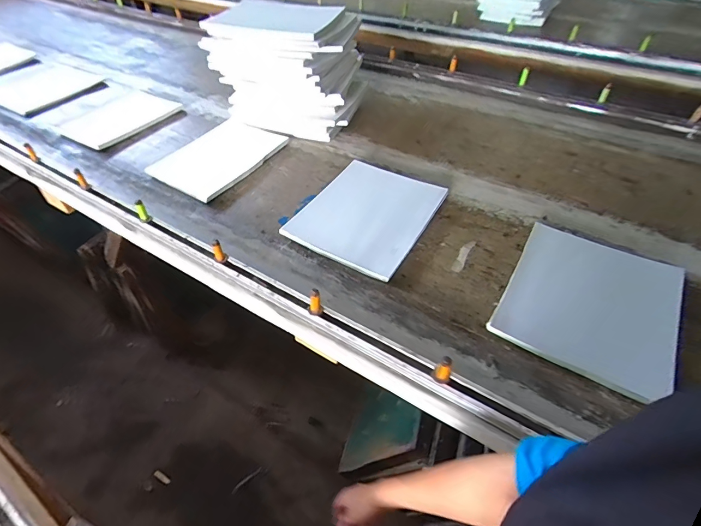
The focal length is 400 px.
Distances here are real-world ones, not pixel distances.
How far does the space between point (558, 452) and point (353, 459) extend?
0.989 m

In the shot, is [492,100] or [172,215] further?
[492,100]

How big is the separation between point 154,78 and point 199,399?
1094 mm

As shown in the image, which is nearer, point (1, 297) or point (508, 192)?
point (508, 192)

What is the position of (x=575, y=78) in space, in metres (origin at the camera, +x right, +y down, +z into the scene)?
(0.790, -0.654, 1.507)

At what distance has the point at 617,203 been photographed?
2.773 ft

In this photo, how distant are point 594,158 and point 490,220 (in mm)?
370

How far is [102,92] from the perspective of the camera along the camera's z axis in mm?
1130

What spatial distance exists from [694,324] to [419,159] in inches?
21.47

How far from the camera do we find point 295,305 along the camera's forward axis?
585 mm

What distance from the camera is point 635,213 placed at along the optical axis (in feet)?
2.710

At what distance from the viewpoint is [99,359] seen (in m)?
1.482

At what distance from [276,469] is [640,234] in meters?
1.152

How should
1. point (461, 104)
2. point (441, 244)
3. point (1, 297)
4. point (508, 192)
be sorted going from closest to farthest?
point (441, 244), point (508, 192), point (461, 104), point (1, 297)

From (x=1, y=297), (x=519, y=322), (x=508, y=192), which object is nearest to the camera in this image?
(x=519, y=322)

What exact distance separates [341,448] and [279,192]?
2.951 feet

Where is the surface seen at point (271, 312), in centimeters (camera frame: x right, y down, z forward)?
(-12.6, 7.8, 62.0)

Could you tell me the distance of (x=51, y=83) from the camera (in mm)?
1239

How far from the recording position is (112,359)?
1.486 metres

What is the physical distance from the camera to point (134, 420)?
1333 mm

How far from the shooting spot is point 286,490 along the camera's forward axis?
122.2 cm

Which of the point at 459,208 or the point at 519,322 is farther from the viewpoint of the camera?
the point at 459,208

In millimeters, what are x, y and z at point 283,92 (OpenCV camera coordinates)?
(-152, -382, 888)
